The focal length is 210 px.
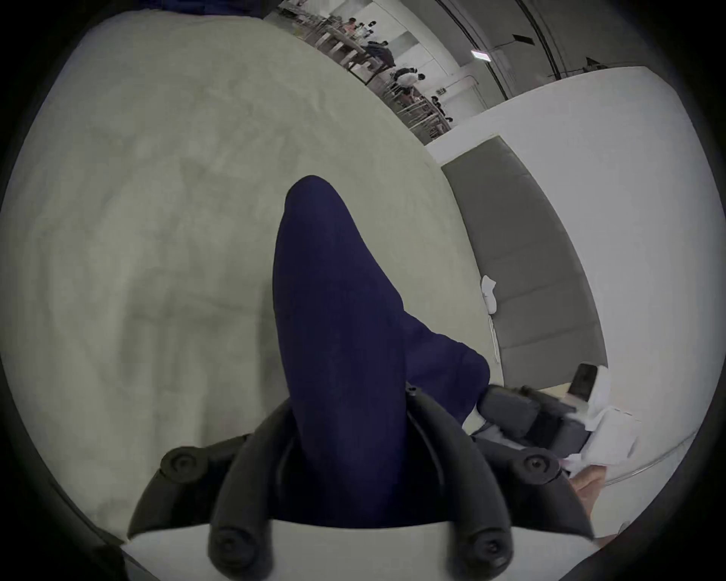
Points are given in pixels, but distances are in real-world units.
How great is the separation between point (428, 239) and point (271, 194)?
32.0 cm

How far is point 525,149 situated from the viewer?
2.435ft

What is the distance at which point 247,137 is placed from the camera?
0.500 ft

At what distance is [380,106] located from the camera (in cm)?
59.5

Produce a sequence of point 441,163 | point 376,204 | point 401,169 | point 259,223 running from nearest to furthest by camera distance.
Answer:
point 259,223
point 376,204
point 401,169
point 441,163

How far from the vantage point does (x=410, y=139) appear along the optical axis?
2.268 ft

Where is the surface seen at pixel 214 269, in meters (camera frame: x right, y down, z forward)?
(-0.093, -0.014, 0.114)

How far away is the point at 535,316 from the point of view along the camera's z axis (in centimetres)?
55.3

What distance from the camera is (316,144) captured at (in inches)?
8.97

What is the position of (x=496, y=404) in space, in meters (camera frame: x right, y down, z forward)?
(0.119, 0.101, 0.151)

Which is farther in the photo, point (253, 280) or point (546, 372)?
point (546, 372)

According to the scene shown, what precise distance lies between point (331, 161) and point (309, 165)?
4.6 cm

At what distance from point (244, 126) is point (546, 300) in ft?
2.731

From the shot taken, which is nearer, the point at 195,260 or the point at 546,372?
the point at 195,260

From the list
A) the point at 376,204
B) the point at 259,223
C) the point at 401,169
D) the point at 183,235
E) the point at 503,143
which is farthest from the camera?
the point at 503,143

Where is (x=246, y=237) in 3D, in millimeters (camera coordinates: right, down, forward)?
(-83, -38, 136)

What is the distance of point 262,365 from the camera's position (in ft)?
0.391

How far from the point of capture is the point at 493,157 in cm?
77.1

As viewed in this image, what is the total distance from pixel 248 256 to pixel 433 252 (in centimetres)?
34.7

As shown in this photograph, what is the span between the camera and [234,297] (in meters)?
0.119

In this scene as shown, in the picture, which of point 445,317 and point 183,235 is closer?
point 183,235

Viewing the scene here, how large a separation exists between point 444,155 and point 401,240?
4.092 ft

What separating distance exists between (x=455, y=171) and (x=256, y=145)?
1057 mm
